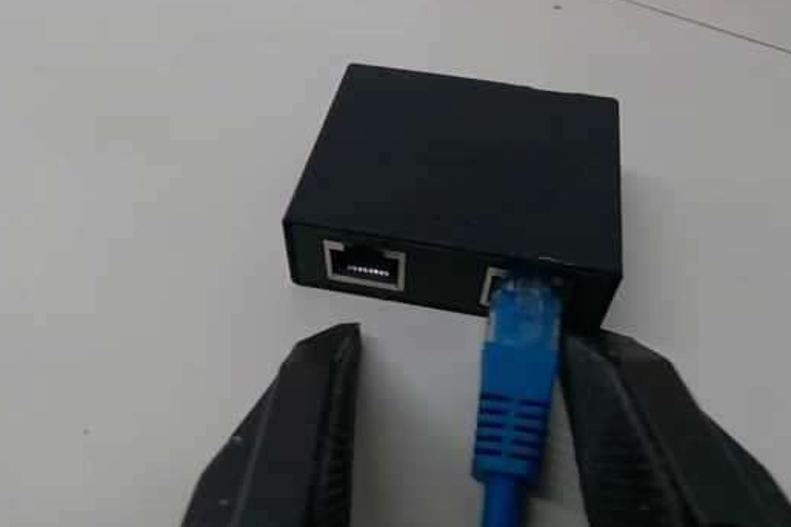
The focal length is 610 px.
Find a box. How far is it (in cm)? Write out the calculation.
Position in the image: (465, 181)
Edge pixels: (302, 173), (621, 217)
Apparent size = sqrt((621 - 302)**2 + (217 - 173)**2) = 322 px
Actual size ~ 5.2 cm
Depth = focal length * actual size / apparent size = 610 * 5.2 / 322 = 9.9 cm
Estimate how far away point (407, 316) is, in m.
0.109
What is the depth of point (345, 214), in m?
0.098
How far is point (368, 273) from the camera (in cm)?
10.5
